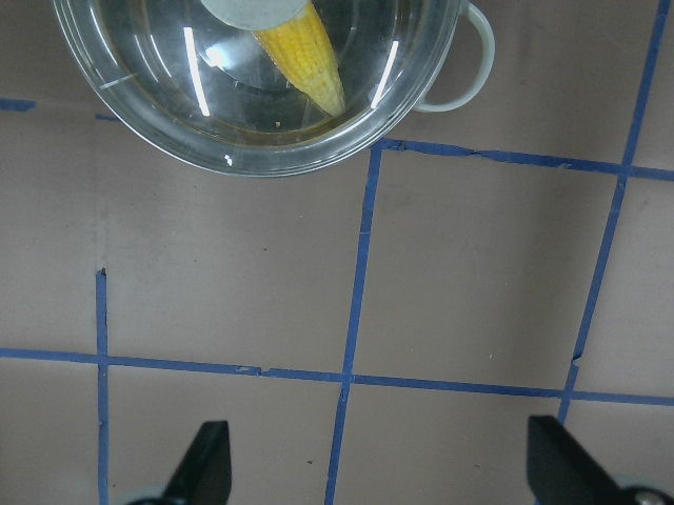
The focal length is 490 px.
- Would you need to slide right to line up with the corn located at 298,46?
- Nope.
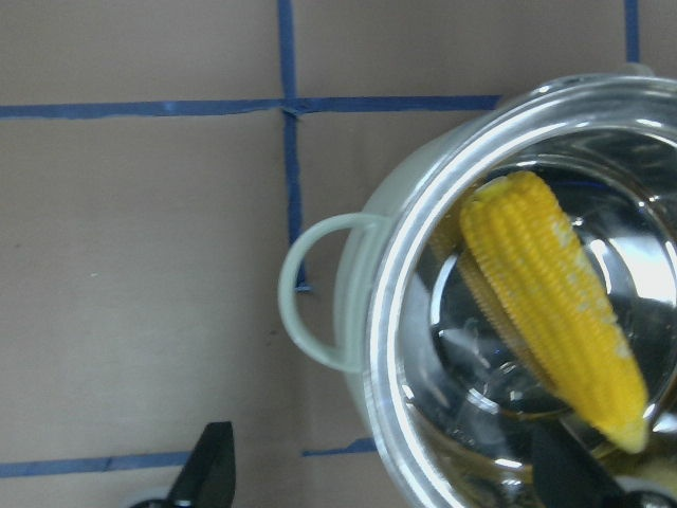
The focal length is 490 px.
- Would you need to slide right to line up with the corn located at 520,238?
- Yep.
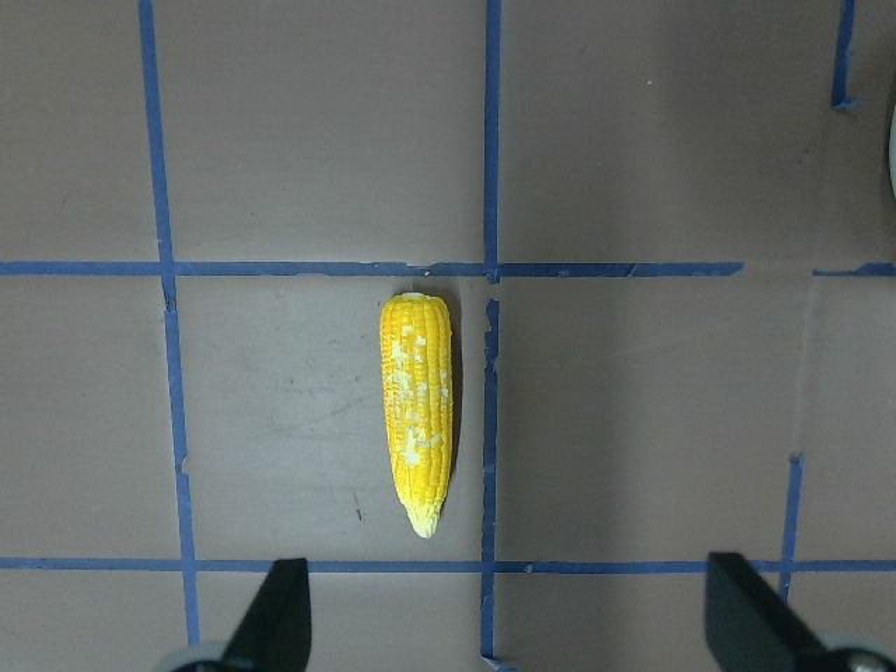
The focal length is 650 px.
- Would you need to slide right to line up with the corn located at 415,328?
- Nope.
